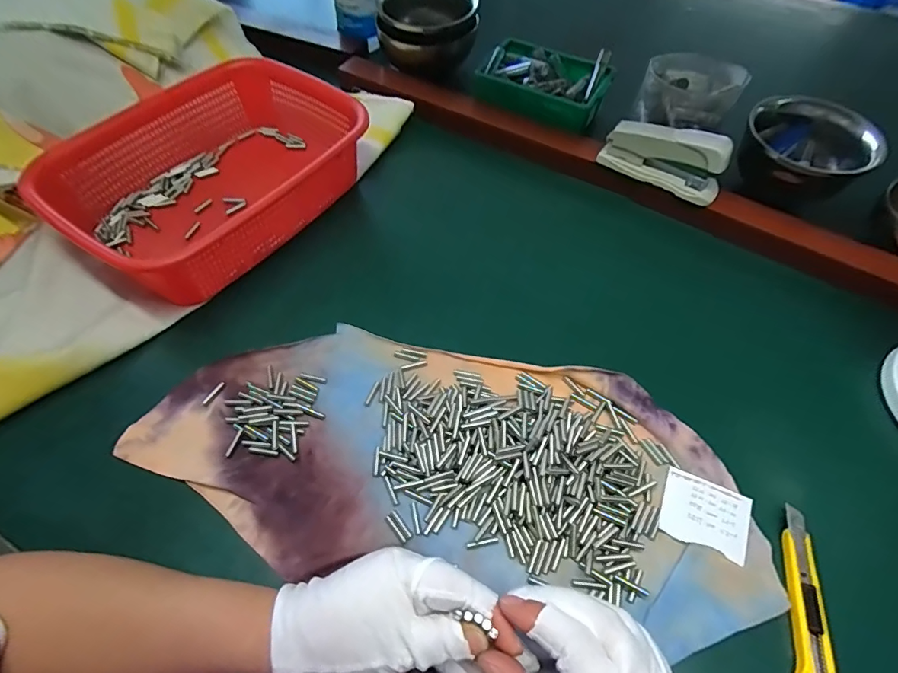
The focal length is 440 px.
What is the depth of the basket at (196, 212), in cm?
45.4
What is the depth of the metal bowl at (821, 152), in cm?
47.1
